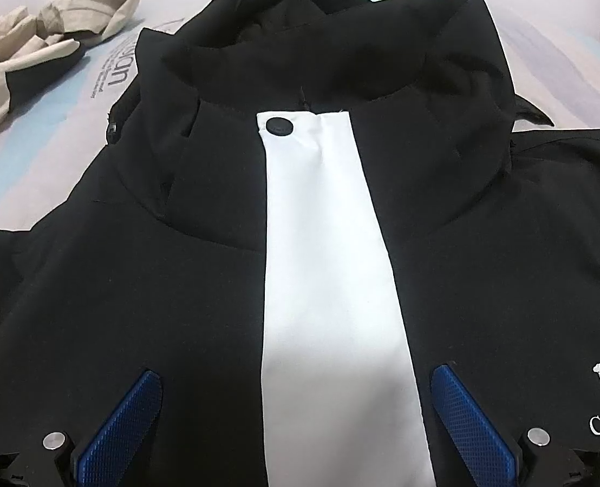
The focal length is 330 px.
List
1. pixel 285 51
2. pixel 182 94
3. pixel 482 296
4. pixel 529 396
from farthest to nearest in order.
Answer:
pixel 285 51
pixel 182 94
pixel 482 296
pixel 529 396

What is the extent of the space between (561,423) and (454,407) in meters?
0.05

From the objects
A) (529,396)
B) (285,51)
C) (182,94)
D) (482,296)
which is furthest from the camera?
(285,51)

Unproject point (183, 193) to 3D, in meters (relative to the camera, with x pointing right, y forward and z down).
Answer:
(-0.049, 0.133, -0.022)

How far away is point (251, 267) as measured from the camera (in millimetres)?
122

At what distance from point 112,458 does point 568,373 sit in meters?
0.15

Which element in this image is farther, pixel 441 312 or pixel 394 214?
pixel 394 214

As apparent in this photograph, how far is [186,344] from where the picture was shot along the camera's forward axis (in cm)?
10.6

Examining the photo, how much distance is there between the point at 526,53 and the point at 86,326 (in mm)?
540

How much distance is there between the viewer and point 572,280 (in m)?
0.11

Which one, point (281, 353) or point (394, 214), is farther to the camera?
point (394, 214)

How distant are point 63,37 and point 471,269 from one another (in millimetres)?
676

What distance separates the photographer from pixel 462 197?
140mm

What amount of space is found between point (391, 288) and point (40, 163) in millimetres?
334

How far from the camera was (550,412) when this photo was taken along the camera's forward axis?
0.08 meters

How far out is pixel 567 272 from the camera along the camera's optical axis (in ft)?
0.37

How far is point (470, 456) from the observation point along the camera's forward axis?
0.07 meters

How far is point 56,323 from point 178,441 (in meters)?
0.07

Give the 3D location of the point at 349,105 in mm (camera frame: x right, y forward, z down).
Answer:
(29, 184, -82)

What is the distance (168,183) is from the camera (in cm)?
13.8

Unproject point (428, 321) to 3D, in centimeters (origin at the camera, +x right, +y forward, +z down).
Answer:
(4.6, 11.0, 2.7)

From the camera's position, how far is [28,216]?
0.20m

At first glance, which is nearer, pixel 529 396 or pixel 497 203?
pixel 529 396
